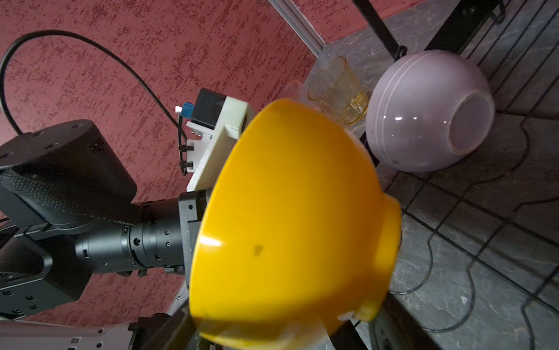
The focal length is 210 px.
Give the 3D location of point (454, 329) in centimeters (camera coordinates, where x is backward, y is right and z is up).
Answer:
(-17.8, 14.8, -12.2)

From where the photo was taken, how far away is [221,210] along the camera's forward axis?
0.062m

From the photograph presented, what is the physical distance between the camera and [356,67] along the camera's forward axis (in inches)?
18.51

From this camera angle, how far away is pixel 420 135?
6.84 inches

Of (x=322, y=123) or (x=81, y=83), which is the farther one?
(x=81, y=83)

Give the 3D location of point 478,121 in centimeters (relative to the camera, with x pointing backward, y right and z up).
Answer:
(-17.3, 16.7, 4.2)

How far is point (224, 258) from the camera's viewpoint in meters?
0.061

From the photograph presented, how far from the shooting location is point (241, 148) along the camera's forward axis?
6.6 cm

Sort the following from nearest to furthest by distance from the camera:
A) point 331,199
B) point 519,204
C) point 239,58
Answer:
point 331,199 → point 519,204 → point 239,58

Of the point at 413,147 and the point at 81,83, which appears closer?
the point at 413,147

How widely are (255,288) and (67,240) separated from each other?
200 mm

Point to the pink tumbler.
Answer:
[291, 88]

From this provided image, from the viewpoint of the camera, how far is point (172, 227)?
6.87 inches

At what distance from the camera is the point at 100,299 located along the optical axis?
60.4 centimetres

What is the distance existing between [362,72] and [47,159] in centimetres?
48.5

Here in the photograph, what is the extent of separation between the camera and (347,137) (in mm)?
79

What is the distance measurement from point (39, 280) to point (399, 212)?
0.240 m

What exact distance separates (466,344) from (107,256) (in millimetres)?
296
